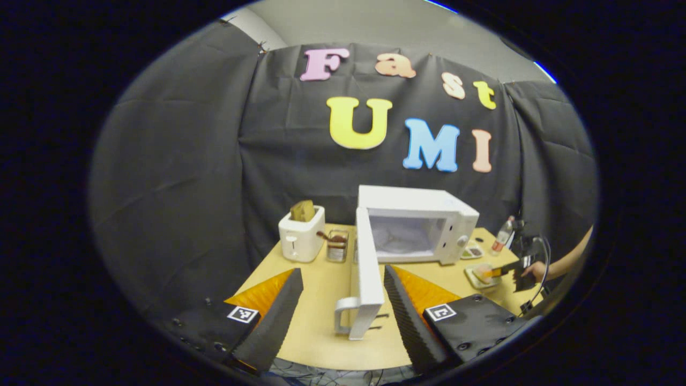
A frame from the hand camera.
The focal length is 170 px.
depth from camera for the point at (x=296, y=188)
About 87 centimetres
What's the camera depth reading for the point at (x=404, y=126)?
About 83 centimetres
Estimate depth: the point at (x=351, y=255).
About 66 centimetres
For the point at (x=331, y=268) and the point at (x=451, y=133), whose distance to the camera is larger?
The point at (x=451, y=133)
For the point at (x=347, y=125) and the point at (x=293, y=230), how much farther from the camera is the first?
About 27 centimetres
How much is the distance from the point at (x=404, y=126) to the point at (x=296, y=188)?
About 70 centimetres
